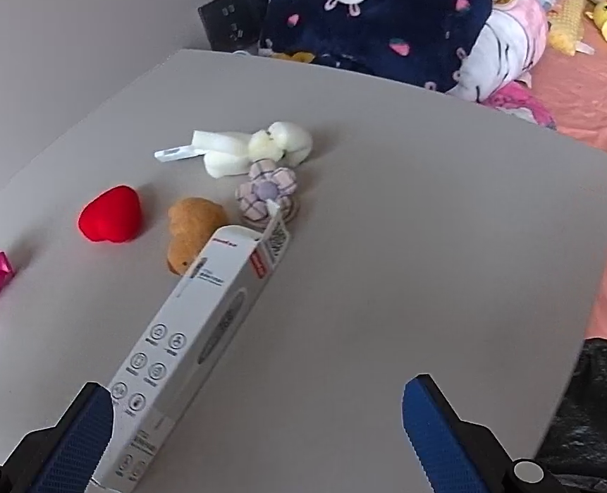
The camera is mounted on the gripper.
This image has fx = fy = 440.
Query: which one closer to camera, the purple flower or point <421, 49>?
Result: The purple flower
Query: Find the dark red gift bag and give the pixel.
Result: I can't answer that: there isn't a dark red gift bag in the photo.
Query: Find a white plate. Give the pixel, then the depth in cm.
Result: This photo doesn't show any white plate.
